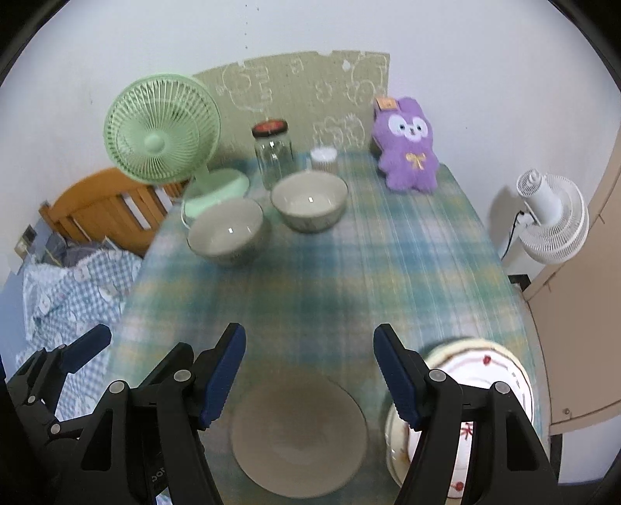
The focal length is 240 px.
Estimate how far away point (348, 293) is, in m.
0.341
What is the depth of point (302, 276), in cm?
36.6
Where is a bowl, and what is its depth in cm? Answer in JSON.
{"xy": [311, 200], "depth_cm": 42.0}
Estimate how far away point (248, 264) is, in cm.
38.9
